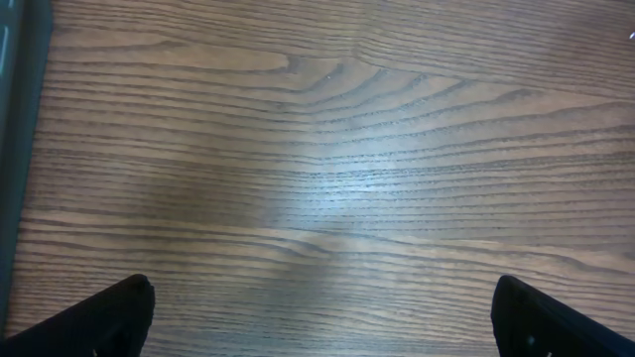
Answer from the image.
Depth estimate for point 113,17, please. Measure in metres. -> 0.221 m
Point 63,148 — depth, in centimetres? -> 21.2 cm
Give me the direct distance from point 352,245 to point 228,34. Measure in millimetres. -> 174 mm
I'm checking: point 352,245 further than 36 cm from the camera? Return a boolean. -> false
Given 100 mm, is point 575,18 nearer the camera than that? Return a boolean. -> false
